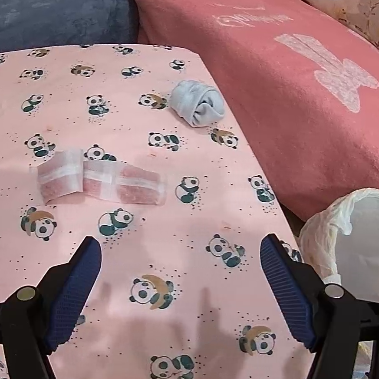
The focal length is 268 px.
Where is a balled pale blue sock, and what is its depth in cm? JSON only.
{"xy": [197, 106], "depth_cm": 29.6}
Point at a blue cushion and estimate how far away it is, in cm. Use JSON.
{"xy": [2, 19], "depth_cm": 43.0}
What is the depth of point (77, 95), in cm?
30.8
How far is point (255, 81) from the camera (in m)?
0.44
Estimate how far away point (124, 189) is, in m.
0.24
